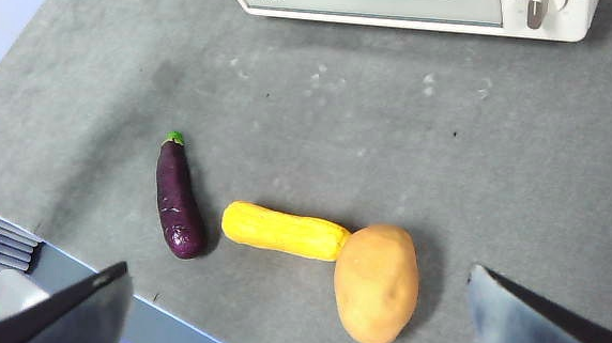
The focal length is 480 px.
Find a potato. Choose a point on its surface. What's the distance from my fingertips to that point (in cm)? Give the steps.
Where the fingertips would meet: pixel (301, 274), depth: about 13.4 cm
Potato: pixel (375, 276), depth: about 34.6 cm
Forward = object depth - fingertip depth = 34.6 - 13.4 = 21.2 cm
Right of the fingertips: about 5.3 cm
Down from the fingertips: about 4.3 cm
Distance = sqrt(forward^2 + right^2 + down^2) = sqrt(21.2^2 + 5.3^2 + 4.3^2) = 22.3 cm
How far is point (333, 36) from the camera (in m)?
0.548
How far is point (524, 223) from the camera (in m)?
0.382
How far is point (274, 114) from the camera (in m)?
0.535
